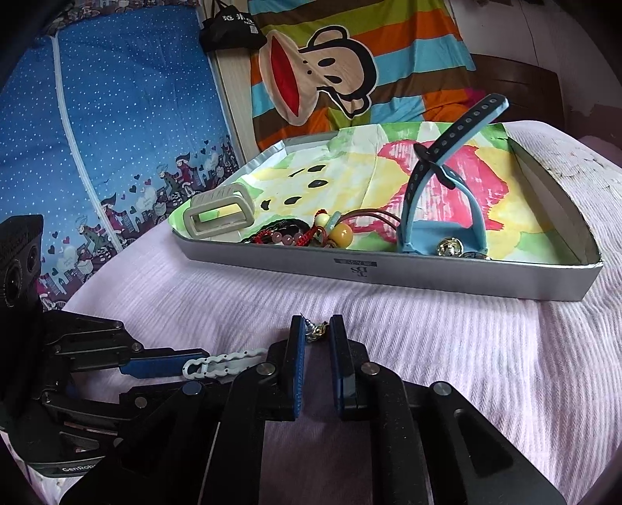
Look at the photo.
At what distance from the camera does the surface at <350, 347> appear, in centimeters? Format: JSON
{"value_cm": 9.1}

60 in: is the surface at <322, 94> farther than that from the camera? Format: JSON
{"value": false}

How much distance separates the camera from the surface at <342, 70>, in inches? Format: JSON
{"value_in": 40.0}

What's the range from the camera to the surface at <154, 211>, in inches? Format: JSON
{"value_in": 29.2}

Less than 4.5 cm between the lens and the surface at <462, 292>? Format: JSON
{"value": false}

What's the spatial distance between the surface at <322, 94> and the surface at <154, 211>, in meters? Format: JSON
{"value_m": 0.975}

